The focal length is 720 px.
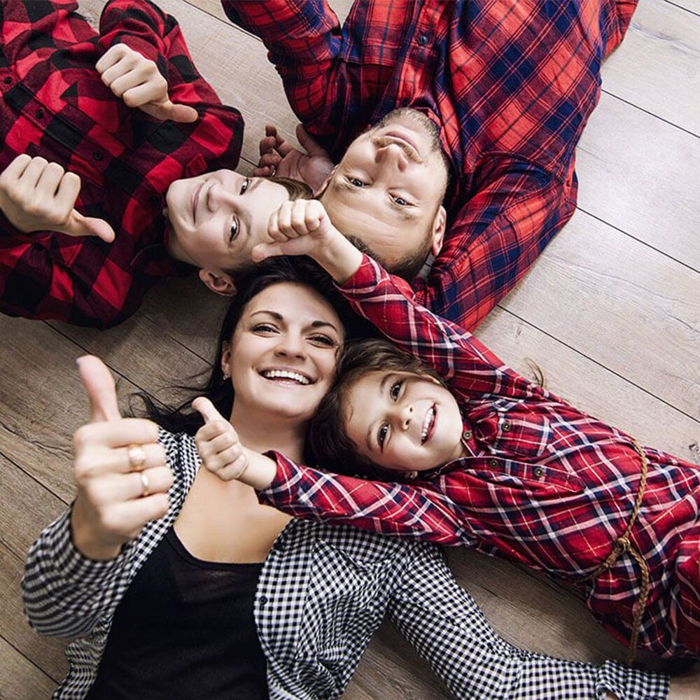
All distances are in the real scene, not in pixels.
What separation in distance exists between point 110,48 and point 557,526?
102 cm

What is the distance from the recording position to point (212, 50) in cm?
144

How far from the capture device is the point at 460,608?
1.14m

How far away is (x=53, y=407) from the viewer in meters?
1.33

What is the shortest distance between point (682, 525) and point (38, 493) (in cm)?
107

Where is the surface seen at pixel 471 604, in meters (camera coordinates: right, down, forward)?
(0.20, 0.41, 1.17)

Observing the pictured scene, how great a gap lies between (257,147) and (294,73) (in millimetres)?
192

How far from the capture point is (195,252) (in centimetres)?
119

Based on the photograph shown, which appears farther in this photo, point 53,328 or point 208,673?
point 53,328

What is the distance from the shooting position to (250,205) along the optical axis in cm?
114

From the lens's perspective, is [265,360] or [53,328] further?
[53,328]

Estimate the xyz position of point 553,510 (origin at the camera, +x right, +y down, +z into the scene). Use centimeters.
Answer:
(31, 24, 110)

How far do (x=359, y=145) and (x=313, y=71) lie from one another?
191 millimetres

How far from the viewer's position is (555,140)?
1.27 meters

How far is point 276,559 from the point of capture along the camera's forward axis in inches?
42.8

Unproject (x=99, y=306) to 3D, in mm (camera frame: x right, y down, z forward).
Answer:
(-429, -74, 1238)

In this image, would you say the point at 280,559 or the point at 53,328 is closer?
the point at 280,559

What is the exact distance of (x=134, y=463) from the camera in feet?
2.49

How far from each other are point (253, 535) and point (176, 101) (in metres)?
0.75

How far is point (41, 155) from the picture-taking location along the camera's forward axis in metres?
1.22

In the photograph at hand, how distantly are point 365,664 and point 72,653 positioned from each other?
472 mm
